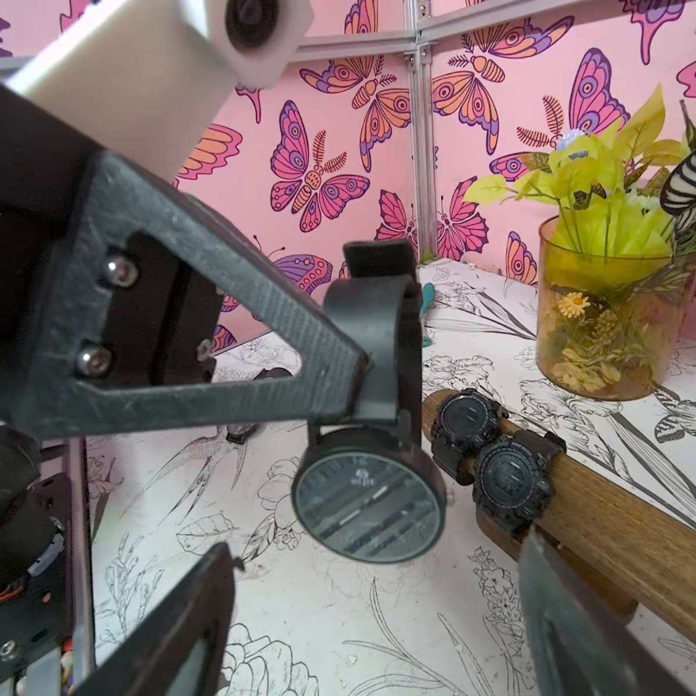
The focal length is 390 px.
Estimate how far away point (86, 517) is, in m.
0.411
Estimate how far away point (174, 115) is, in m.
0.123
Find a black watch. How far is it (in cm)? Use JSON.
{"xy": [468, 416], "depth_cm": 31.5}
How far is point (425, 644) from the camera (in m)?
0.278
